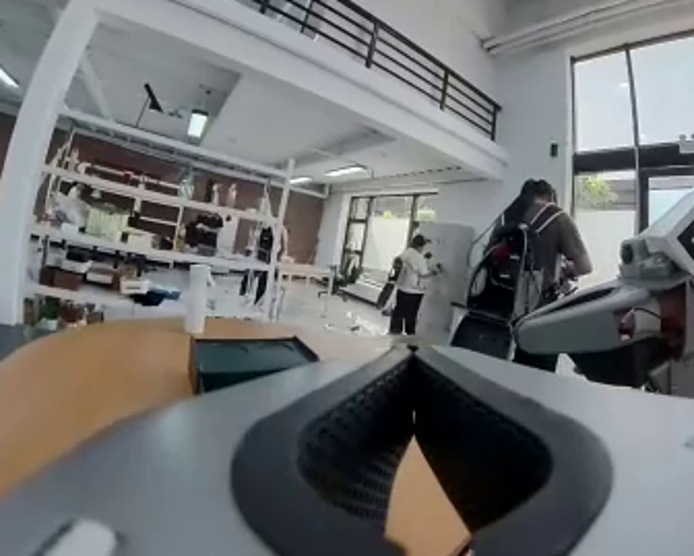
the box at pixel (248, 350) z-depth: 68.9 centimetres
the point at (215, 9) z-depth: 184.3 centimetres
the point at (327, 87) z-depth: 256.0 centimetres
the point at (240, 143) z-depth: 525.1 centimetres
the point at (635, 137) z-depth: 267.3 centimetres
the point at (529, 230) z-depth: 118.2 centimetres
